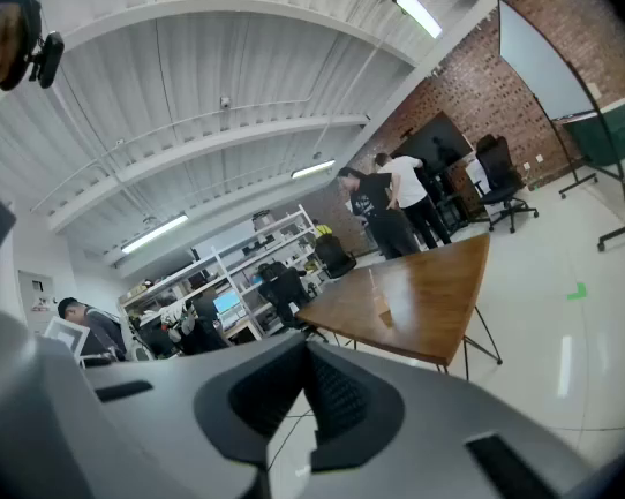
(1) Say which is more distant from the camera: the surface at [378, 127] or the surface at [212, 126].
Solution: the surface at [378, 127]
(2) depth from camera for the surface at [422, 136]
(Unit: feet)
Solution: 6.9 feet
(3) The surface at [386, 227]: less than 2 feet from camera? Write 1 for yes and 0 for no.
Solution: 0
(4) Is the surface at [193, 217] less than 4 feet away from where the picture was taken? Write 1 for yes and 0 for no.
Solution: 0
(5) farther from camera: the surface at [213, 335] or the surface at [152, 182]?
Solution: the surface at [152, 182]
